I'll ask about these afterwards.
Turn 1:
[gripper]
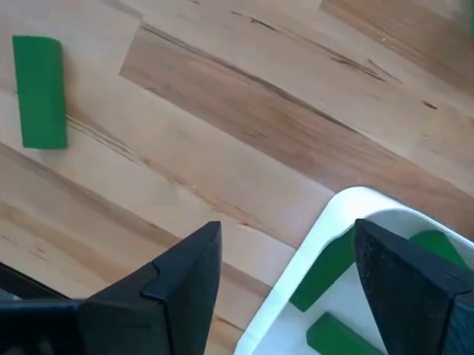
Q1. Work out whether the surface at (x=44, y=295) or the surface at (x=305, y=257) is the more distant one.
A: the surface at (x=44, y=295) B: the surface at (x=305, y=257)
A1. A: the surface at (x=44, y=295)

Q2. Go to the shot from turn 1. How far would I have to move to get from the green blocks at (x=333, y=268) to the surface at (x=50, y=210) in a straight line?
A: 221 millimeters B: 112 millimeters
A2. A: 221 millimeters

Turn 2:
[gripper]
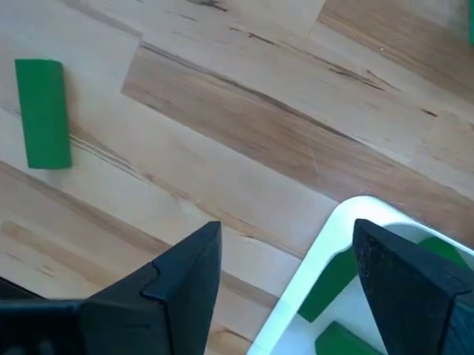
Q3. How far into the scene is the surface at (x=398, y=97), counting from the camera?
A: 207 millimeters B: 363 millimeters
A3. A: 207 millimeters

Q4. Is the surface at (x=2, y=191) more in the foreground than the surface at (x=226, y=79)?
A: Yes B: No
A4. B: No

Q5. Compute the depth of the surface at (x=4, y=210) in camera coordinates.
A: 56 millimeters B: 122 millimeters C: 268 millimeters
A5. C: 268 millimeters

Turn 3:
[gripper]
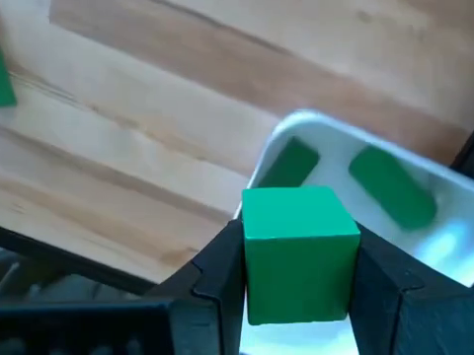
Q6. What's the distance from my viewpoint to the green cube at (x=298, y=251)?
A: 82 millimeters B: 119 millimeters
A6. A: 82 millimeters

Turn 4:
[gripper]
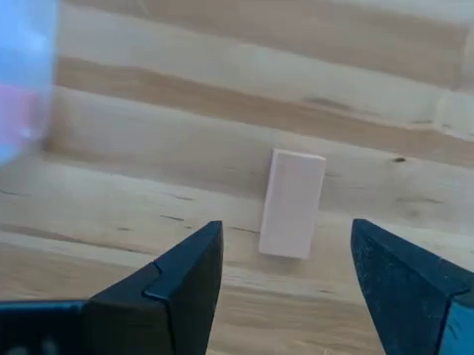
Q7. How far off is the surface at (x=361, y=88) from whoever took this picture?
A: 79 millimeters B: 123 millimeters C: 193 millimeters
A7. C: 193 millimeters

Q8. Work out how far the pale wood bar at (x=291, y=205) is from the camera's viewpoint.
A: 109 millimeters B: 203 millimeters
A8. B: 203 millimeters

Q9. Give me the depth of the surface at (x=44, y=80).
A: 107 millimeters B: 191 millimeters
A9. B: 191 millimeters

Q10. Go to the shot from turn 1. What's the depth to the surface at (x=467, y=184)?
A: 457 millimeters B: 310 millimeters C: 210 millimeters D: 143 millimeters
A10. C: 210 millimeters

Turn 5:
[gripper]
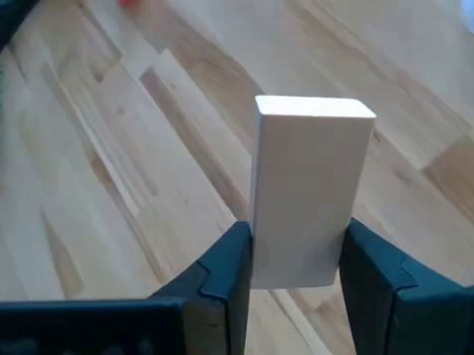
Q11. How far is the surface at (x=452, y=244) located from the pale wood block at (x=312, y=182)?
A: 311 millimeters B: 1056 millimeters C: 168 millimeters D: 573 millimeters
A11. C: 168 millimeters

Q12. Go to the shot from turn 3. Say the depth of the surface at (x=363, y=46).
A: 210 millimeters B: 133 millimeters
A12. A: 210 millimeters

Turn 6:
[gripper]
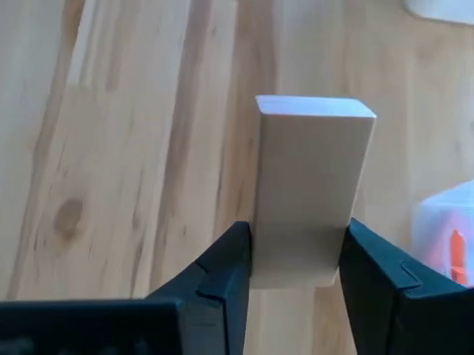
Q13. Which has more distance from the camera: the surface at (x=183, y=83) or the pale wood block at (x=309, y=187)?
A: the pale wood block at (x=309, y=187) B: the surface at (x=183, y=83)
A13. B: the surface at (x=183, y=83)

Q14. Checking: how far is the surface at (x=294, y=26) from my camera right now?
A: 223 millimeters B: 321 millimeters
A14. B: 321 millimeters

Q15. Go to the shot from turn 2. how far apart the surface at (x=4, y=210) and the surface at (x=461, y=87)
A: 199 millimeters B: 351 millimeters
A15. B: 351 millimeters

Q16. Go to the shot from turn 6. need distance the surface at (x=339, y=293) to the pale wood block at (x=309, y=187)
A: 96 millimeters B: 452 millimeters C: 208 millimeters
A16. C: 208 millimeters

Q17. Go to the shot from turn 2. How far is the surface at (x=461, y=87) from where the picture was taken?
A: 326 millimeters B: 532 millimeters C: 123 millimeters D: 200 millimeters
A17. D: 200 millimeters

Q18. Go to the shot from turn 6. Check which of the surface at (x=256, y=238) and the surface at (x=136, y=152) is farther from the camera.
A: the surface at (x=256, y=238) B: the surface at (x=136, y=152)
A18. B: the surface at (x=136, y=152)

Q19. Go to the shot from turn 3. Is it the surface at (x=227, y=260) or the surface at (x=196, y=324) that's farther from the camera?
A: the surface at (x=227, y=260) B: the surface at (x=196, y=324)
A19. A: the surface at (x=227, y=260)

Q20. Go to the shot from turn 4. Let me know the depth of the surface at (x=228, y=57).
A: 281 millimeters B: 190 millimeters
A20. B: 190 millimeters

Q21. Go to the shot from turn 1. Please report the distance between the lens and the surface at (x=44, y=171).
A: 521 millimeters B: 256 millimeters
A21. B: 256 millimeters

